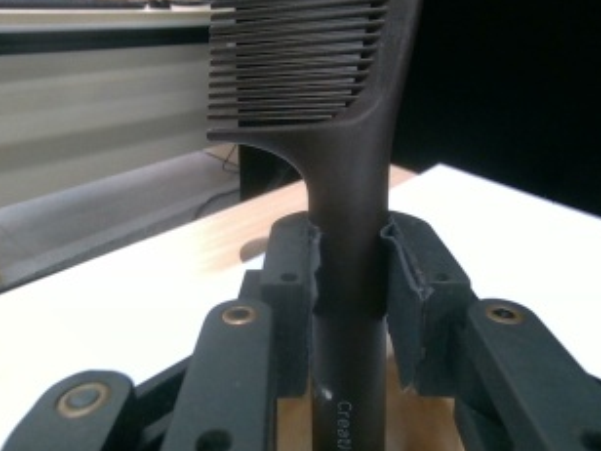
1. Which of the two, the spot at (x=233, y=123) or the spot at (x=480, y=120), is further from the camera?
the spot at (x=480, y=120)
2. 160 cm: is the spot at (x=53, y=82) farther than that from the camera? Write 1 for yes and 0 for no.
0
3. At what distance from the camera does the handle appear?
approx. 9.4 cm
